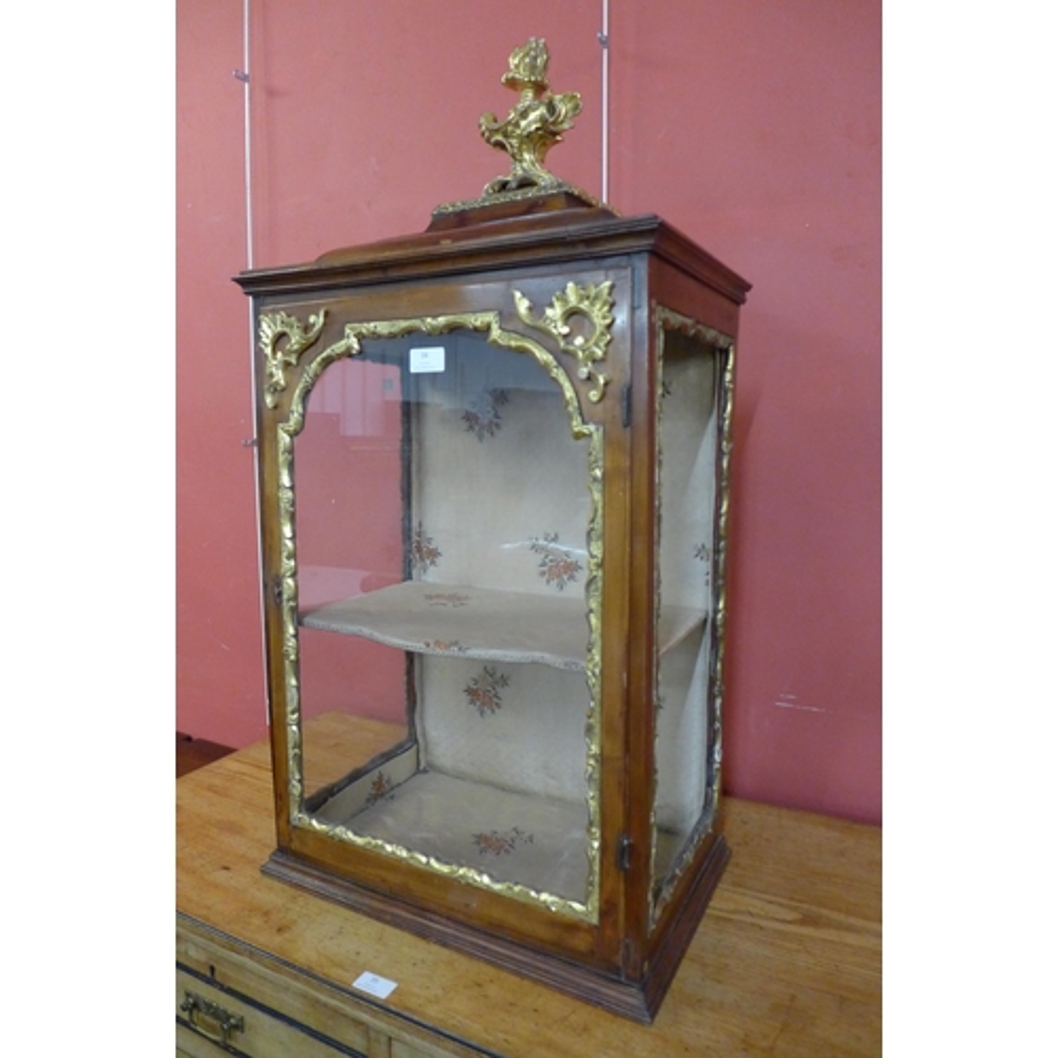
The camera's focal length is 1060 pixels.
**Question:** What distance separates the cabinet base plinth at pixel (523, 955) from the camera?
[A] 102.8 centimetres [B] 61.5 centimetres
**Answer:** A

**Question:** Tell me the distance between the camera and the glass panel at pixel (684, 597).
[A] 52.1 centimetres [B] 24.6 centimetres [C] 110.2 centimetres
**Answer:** C

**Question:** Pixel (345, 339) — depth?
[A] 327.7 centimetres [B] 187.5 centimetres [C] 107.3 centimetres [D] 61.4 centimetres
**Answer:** C

